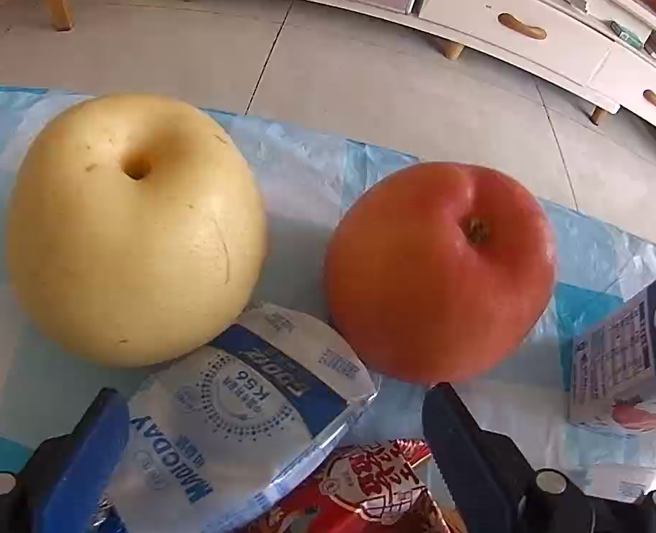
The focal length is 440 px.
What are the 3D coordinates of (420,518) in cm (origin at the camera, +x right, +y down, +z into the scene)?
(2.9, 7.2, 11.1)

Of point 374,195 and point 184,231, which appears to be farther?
point 374,195

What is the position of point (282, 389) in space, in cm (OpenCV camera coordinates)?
(-1.3, 3.5, 12.3)

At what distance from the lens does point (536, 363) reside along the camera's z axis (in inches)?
6.94

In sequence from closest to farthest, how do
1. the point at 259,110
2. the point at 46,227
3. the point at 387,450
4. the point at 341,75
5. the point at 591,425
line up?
1. the point at 46,227
2. the point at 387,450
3. the point at 591,425
4. the point at 259,110
5. the point at 341,75

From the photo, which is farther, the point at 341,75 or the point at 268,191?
the point at 341,75

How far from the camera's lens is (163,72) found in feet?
2.889

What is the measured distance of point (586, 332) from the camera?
0.180m

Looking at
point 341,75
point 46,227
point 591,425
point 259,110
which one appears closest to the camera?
point 46,227

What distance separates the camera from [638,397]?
132mm

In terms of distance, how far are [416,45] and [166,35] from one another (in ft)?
2.258

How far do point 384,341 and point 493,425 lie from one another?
70 millimetres

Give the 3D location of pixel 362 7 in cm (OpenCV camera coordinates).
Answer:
(10.6, -66.6, 100.3)

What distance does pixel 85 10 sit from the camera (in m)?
0.971

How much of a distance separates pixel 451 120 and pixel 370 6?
0.364 m

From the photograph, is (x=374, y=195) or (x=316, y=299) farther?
(x=316, y=299)

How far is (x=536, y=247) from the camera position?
0.123m

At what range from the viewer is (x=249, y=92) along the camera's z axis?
0.894m

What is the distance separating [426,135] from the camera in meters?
0.945

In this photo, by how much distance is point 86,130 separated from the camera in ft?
0.304

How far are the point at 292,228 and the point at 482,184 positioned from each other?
3.29 inches

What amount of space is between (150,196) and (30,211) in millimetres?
31

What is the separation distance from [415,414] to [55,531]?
0.125 metres
